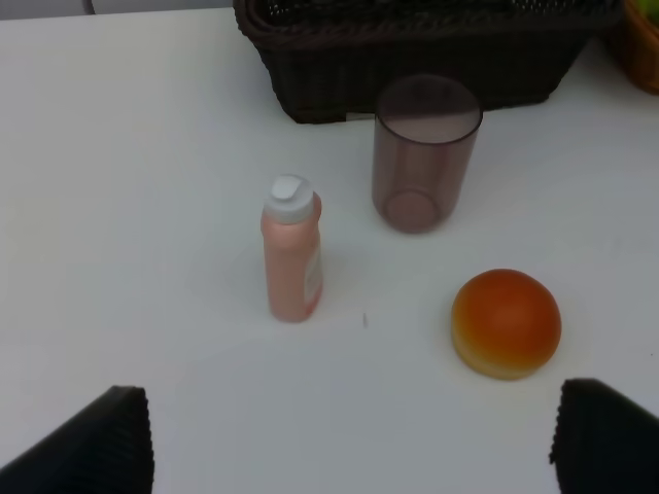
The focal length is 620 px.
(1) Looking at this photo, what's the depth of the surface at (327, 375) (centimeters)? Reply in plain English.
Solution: Relative to the camera, the surface at (327, 375) sits at a depth of 39.6 cm.
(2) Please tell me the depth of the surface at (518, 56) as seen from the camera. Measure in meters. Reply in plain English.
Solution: In camera coordinates, the surface at (518, 56) has a depth of 0.491 m.
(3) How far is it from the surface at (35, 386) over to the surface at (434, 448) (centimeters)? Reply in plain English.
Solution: The surface at (35, 386) and the surface at (434, 448) are 24.4 cm apart.
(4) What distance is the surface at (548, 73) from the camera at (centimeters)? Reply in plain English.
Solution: Measured from the camera, the surface at (548, 73) is 51.4 cm away.
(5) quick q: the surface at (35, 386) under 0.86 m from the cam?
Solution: Yes
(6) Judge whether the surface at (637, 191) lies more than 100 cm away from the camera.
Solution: No
